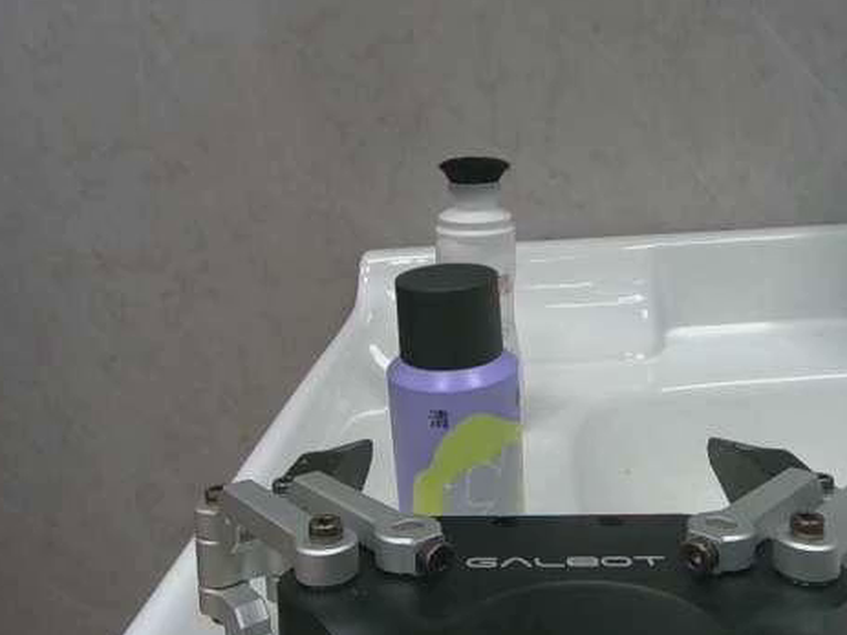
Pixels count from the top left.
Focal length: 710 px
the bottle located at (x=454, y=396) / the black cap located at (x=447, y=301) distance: 28 millimetres.
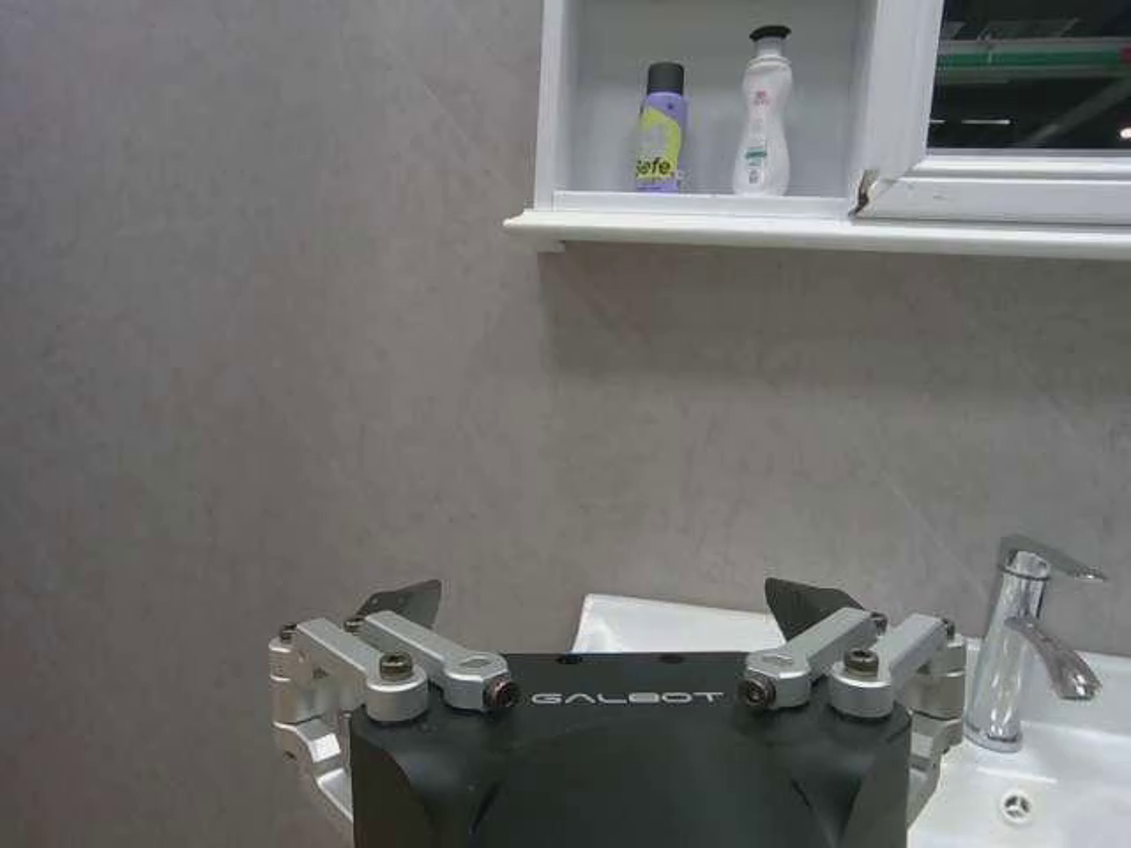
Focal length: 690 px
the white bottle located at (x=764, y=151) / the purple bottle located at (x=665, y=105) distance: 95 millimetres.
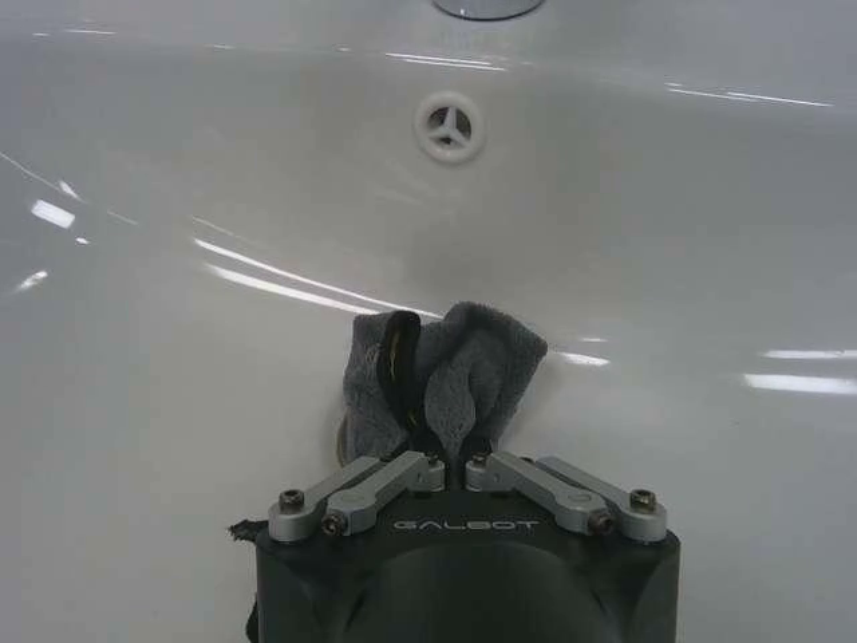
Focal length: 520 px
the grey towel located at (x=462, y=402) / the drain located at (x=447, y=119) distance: 105 millimetres.
